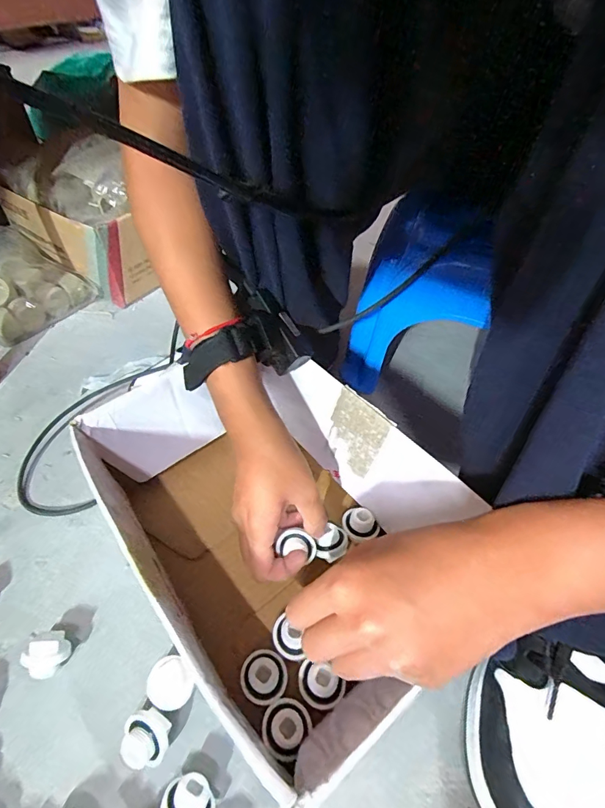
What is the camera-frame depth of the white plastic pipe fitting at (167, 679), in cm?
30.2
